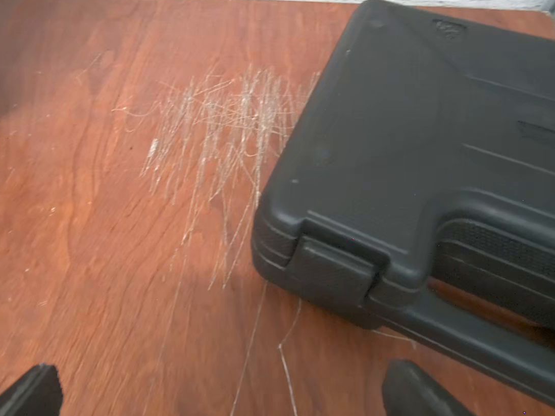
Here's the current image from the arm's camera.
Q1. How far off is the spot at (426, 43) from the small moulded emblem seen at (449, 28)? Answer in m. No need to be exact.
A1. Just about 0.02 m.

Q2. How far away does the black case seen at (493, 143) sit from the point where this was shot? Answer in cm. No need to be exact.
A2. 17 cm.

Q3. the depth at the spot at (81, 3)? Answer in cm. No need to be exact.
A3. 32 cm or so.

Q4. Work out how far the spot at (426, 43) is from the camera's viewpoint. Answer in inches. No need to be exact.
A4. Somewhere near 8 in.

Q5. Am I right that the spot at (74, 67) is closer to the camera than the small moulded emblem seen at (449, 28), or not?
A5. no

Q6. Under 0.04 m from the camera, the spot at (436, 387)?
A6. no

